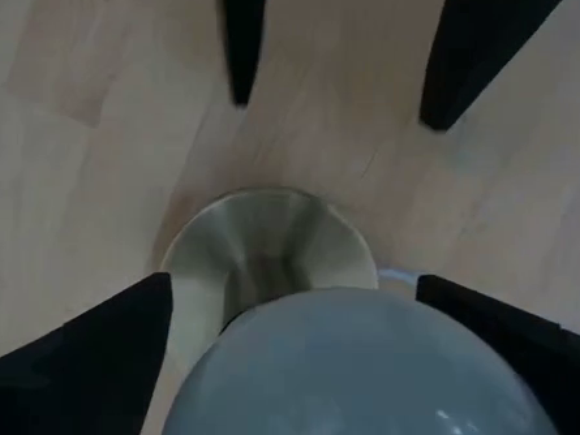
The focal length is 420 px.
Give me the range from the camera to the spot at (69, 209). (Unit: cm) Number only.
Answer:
17.9
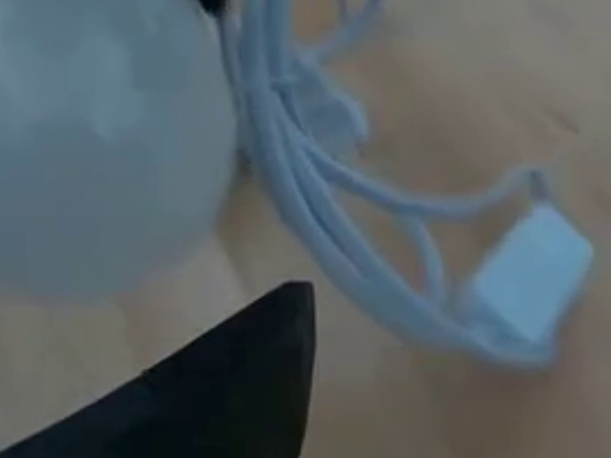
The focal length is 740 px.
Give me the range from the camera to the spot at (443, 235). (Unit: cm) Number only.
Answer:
27.0
